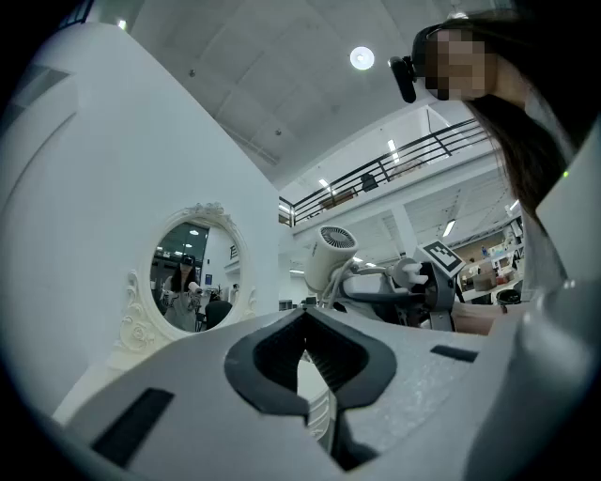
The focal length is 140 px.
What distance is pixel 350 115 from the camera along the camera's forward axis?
3.177 m

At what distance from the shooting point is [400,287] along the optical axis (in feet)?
0.488

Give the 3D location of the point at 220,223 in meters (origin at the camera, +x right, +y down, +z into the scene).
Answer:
(-0.462, -0.093, 0.734)

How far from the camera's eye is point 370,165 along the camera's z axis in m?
2.880

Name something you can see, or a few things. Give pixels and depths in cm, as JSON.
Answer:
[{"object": "dryer", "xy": [331, 249], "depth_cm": 19.1}]

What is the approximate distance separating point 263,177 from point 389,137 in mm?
4686

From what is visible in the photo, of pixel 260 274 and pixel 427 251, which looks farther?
pixel 260 274

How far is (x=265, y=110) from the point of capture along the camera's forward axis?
3.154 meters

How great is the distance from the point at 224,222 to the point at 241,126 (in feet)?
15.119

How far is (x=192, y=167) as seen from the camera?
2.185 ft

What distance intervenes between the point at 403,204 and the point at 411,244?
70.8 centimetres

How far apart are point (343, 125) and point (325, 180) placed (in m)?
2.054

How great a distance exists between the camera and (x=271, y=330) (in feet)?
0.236

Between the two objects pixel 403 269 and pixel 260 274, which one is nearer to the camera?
pixel 403 269

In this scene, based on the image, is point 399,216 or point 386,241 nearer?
point 399,216

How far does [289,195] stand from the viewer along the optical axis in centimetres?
559.2

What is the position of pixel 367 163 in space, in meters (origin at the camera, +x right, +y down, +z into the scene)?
(1.541, -1.780, 2.937)

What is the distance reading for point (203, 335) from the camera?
0.197 feet
